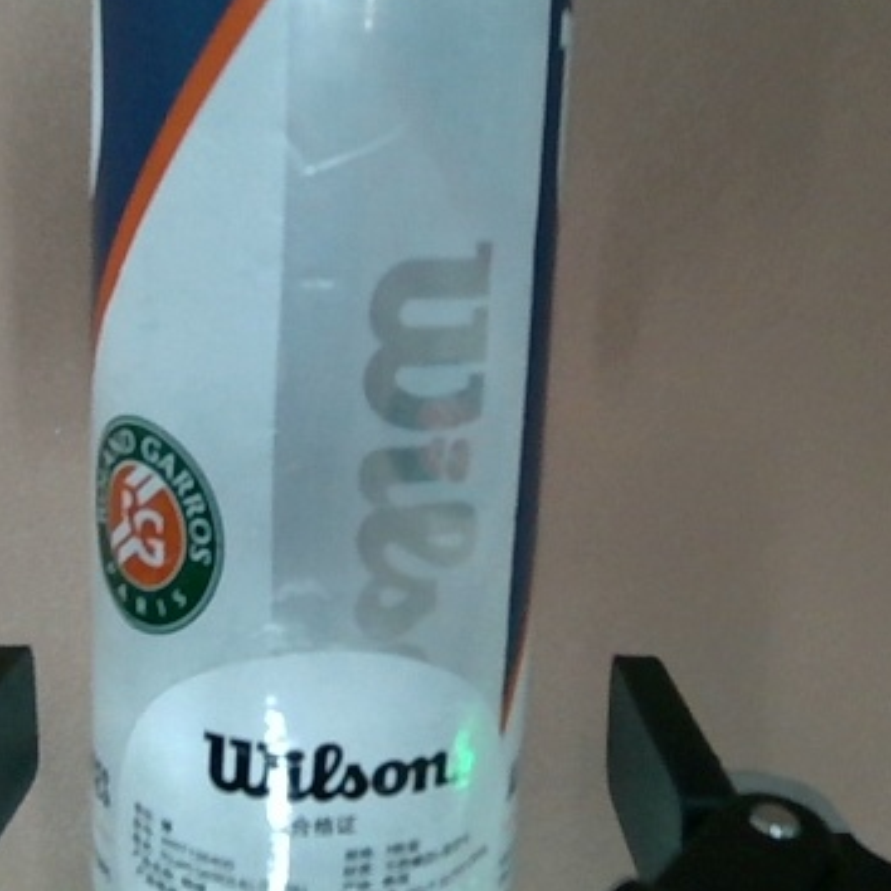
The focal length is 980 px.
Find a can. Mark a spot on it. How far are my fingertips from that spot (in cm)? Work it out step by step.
Where the fingertips would meet: at (324, 709), depth ≈ 16.4 cm
Can: at (330, 1), depth ≈ 11.5 cm
Forward = object depth - fingertip depth = 11.5 - 16.4 = -4.9 cm
Right of the fingertips ≈ 0.4 cm
Down from the fingertips ≈ -10.2 cm
Straight-line distance = √(forward² + right² + down²) = √((-4.9)² + 0.4² + (-10.2)²) = 11.3 cm
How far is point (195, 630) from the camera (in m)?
0.13
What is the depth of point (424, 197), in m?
0.12
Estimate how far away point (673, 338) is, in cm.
20.1
